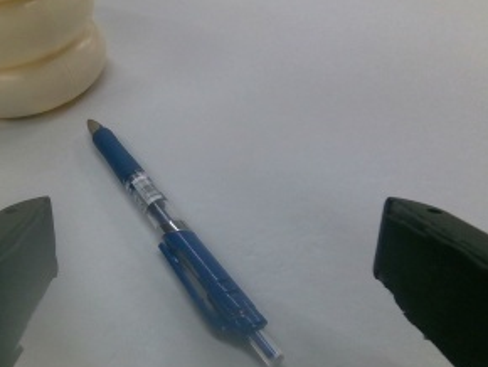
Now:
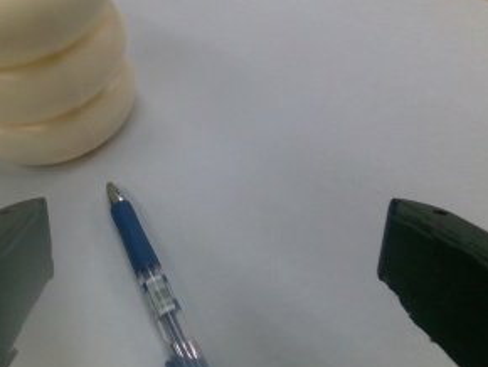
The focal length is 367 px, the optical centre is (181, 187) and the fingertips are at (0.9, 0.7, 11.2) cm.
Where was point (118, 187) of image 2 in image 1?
[99, 122]
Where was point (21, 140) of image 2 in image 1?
[0, 86]
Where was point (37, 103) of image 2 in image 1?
[16, 42]
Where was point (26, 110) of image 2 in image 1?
[5, 50]
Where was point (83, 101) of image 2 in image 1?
[60, 45]
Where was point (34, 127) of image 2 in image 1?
[13, 72]
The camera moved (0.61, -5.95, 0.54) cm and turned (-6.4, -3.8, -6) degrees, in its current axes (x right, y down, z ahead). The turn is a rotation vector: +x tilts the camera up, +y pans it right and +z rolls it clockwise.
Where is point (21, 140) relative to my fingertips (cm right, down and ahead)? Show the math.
Same point in image 1: (0, 86)
Lens distortion: small
Corrected for the turn = (0, 86) rotated by (6.4, 3.8, 6) degrees = (36, 26)
Shift in y = 26 − 140 = -114 px
Pixels from centre = 26 − 187 = -161 px
Depth = (focal length × move down − pixels from centre × move ahead) / shift = (367 × (-5.95) − (-161) × 0.54) / (-114) = (-2183.65 − (-86.94)) / (-114) = -2096.71 / (-114) = 18.4 cm
Right of the camera = (x − centre x) × depth / focal length = (21 − 181) × 18.4 / 367 = -8.0 cm
Down from the camera = (y − centre y) × depth / focal length = (140 − 187) × 18.4 / 367 = -2.4 cm
From the fingertips = (right, down, depth) − fingertips = (-8.0, -2.4, 18.4) − (0.9, 0.7, 11.2) = (-8.9, -3.1, 7.2) cm
Is that point where the fingertips would close? no
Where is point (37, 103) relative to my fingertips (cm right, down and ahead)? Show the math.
Same point in image 1: (16, 42)
Lens distortion: small
Corrected for the turn = (16, 42) rotated by (6.4, 3.8, 6) degrees = (55, -19)
Shift in y = -19 − 103 = -122 px
Pixels from centre = -19 − 187 = -206 px
Depth = (focal length × move down − pixels from centre × move ahead) / shift = (367 × (-5.95) − (-206) × 0.54) / (-122) = (-2183.65 − (-111.24)) / (-122) = -2072.41 / (-122) = 17.0 cm
Right of the camera = (x − centre x) × depth / focal length = (37 − 181) × 17.0 / 367 = -6.7 cm
Down from the camera = (y − centre y) × depth / focal length = (103 − 187) × 17.0 / 367 = -3.9 cm
From the fingertips = (right, down, depth) − fingertips = (-6.7, -3.9, 17.0) − (0.9, 0.7, 11.2) = (-7.6, -4.6, 5.8) cm
Is that point where the fingertips would close? no
